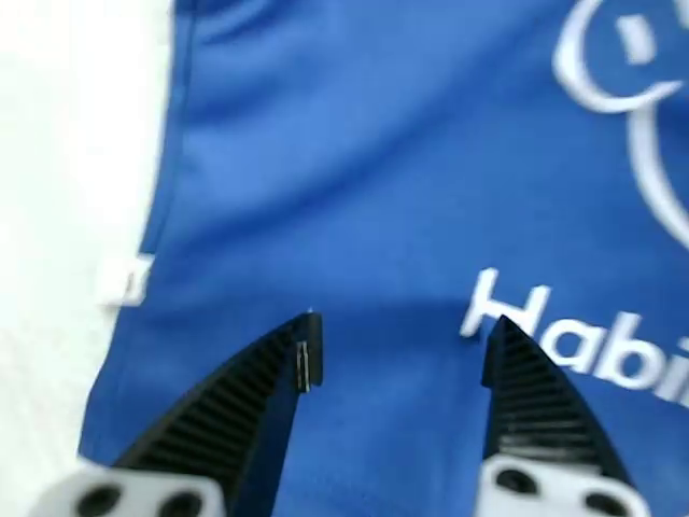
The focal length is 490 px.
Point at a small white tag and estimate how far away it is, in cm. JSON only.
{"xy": [123, 275], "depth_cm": 14.5}
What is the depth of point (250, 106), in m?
0.136
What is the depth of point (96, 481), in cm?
7.4
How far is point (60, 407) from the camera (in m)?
0.154
